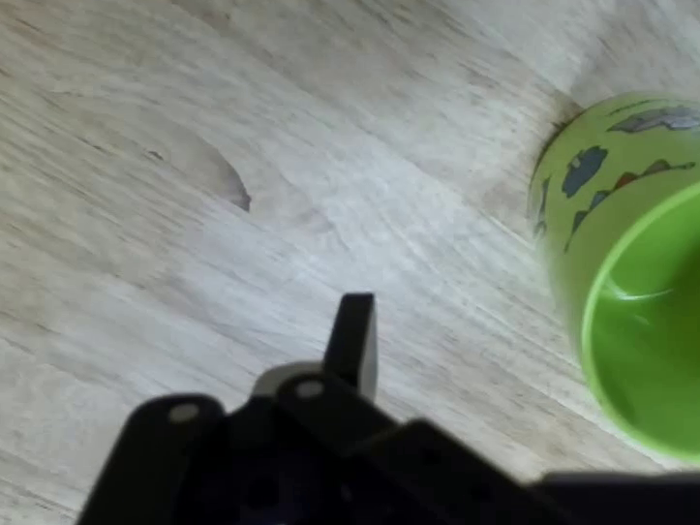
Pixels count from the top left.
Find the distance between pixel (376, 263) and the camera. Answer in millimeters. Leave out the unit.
275
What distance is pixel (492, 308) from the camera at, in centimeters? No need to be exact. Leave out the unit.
28
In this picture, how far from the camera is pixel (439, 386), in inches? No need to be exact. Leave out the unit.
12
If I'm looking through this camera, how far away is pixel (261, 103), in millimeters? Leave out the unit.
253
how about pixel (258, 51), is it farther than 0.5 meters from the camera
no
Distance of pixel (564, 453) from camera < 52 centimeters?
yes
